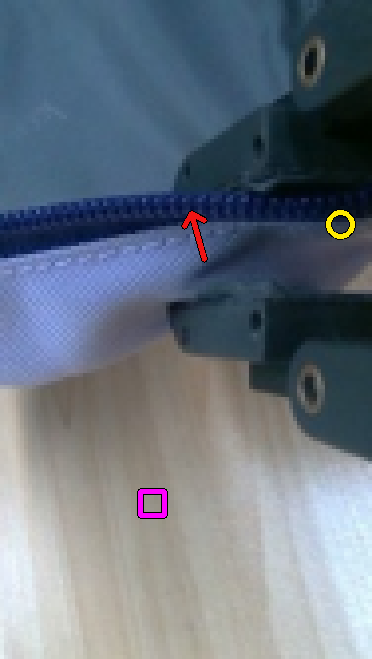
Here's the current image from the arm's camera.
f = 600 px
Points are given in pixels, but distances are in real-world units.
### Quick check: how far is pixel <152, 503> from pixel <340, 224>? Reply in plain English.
The Euclidean distance from pixel <152, 503> to pixel <340, 224> measures 5.5 inches.

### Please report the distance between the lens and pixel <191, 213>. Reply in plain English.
Seen from the camera, pixel <191, 213> lies at a depth of 3.5 inches.

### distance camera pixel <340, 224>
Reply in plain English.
The distance between the lens and pixel <340, 224> is 3.4 inches.

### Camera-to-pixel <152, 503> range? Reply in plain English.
In this image, the depth of pixel <152, 503> is roughly 7.9 inches.

